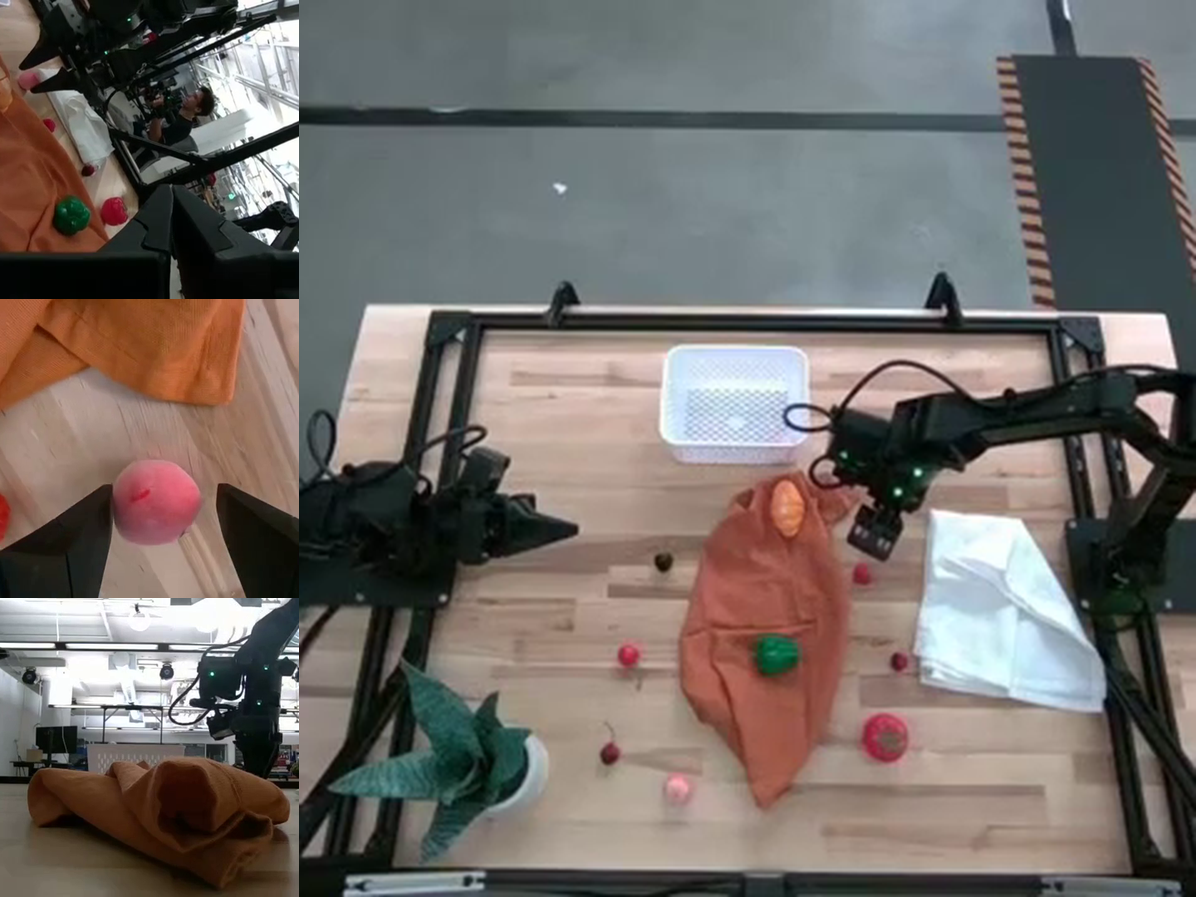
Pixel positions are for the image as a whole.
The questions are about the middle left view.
the round pink peach-like toy fruit at (155, 502) width estimate: 3.2 centimeters
the round pink peach-like toy fruit at (155, 502) depth: 9.1 centimeters
